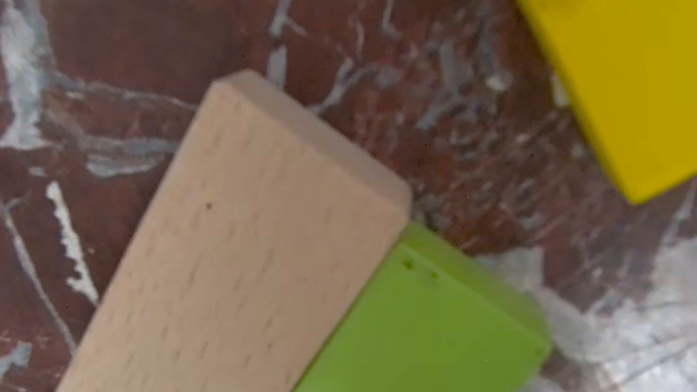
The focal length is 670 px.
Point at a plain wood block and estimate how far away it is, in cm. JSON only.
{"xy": [272, 225], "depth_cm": 8.6}
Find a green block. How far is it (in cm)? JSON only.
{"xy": [436, 345], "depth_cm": 8.8}
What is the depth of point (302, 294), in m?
0.088
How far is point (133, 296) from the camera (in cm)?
9.4
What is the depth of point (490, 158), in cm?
9.2
